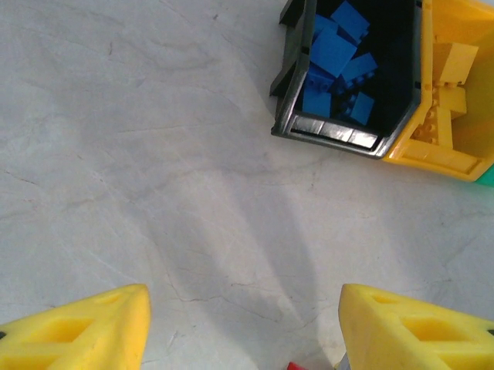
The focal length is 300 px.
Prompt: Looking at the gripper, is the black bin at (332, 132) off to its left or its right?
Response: right

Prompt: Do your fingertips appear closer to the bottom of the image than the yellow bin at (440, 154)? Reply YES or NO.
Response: YES.

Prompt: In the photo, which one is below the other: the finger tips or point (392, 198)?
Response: In the photo, the finger tips are below point (392, 198).

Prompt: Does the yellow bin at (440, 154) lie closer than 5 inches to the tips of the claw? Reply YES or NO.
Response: NO

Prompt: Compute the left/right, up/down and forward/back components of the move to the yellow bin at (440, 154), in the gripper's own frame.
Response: Go 8.1 inches right, 1.4 inches down and 8.9 inches forward.

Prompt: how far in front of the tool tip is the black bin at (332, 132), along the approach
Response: Close to 8.4 inches.

